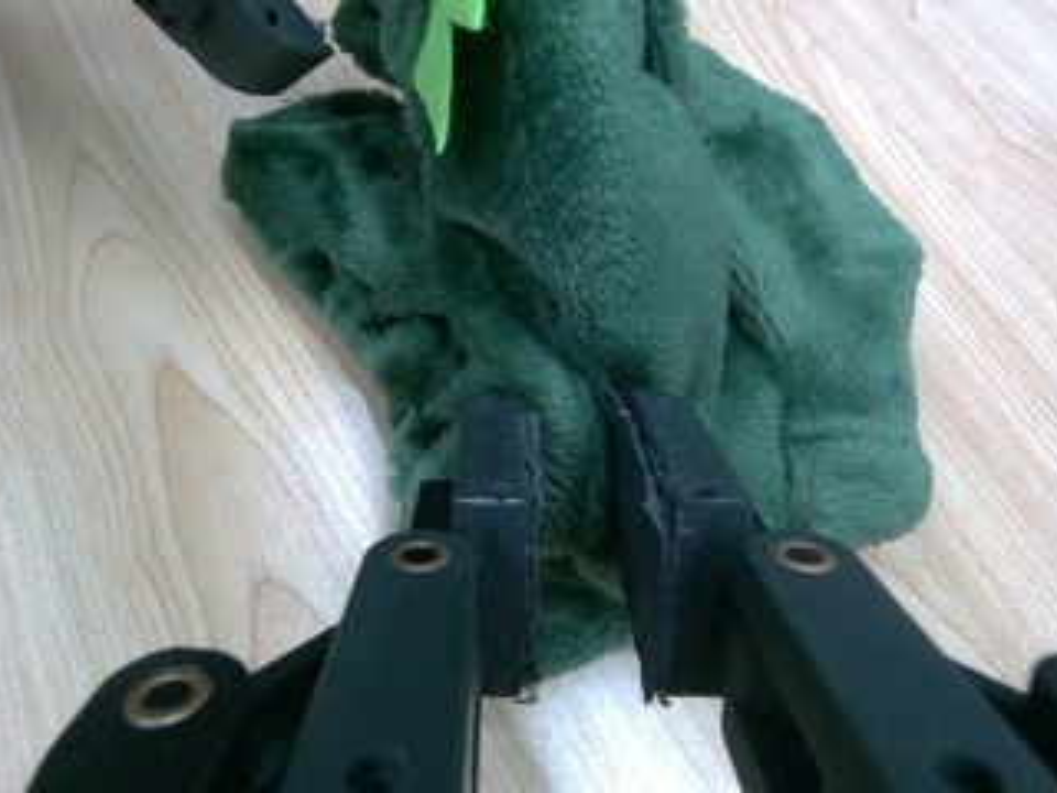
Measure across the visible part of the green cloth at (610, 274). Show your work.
Physical size ~ 10.7 cm
Opposite edges: (387, 401), (838, 146)
Size in pixels = sqrt((838 - 387)**2 + (401 - 146)**2) = 518 px
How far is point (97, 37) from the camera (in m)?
0.211
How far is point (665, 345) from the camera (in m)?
0.098
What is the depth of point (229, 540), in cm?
14.9
